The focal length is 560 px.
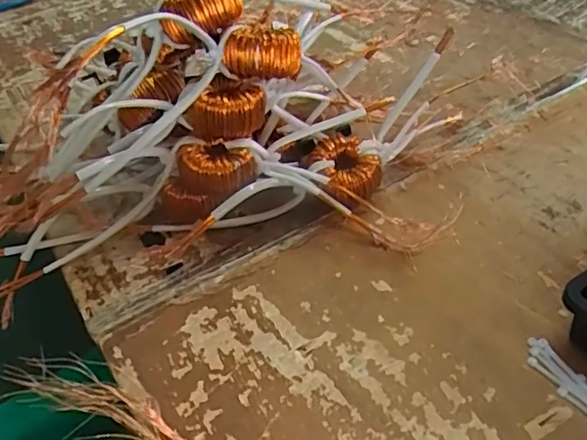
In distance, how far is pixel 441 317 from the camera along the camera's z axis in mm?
507

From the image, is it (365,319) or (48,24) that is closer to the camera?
(365,319)

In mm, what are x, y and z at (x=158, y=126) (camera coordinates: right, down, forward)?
(-128, -88, 530)

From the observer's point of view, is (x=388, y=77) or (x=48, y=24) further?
(x=48, y=24)

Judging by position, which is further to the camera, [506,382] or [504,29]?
[504,29]

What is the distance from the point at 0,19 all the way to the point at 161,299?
85.3 cm

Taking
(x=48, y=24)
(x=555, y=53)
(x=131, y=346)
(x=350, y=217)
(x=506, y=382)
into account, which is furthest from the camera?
(x=48, y=24)

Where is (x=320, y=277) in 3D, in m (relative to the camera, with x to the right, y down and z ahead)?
(0.027, 0.057, 0.552)

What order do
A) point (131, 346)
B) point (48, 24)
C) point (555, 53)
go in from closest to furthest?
point (131, 346)
point (555, 53)
point (48, 24)

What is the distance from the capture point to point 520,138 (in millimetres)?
689

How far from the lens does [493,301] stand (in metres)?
0.515

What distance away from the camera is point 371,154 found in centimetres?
60.4

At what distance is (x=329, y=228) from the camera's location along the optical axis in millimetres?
601

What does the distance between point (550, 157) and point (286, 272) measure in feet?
1.146

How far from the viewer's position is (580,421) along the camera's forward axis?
0.427m

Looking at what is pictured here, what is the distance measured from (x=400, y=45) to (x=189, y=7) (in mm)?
443

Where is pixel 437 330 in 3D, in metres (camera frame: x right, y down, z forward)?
(0.129, 0.099, 0.498)

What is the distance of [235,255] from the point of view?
579mm

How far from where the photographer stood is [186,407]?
46.5 centimetres

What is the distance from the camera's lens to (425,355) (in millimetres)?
481

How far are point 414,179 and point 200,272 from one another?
0.879 feet

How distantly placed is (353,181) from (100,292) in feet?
0.919

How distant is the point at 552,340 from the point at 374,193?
0.784 feet
